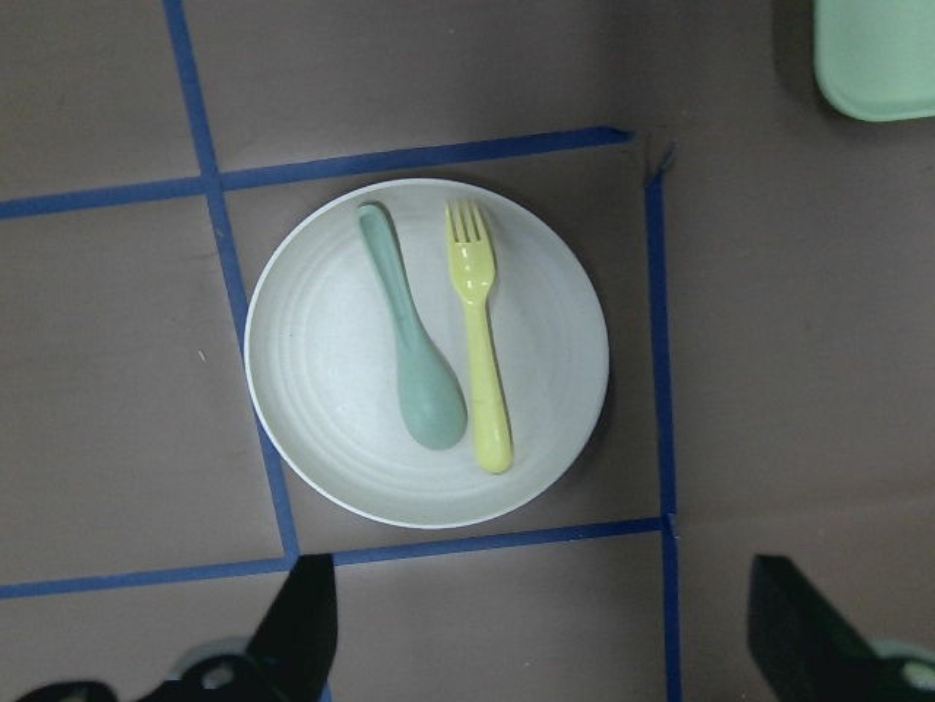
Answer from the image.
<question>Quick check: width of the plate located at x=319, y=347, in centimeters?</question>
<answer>20.5cm</answer>
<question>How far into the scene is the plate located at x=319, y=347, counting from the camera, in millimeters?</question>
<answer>392mm</answer>
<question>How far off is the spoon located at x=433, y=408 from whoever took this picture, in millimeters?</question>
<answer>397mm</answer>
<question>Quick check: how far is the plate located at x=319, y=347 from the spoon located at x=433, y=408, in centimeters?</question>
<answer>7.5cm</answer>
